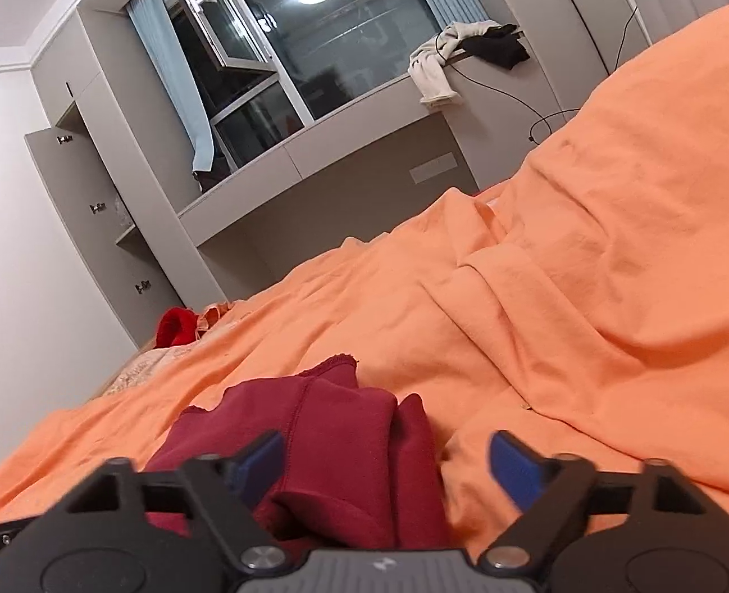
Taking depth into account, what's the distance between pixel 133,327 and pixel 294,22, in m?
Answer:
2.135 m
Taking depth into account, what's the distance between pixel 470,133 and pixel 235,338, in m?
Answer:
1.367 m
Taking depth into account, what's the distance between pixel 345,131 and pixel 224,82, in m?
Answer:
1.258 m
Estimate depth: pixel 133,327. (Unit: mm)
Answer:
2163 mm
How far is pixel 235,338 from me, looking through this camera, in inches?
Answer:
27.1 in
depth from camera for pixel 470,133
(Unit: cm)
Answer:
162.0 cm
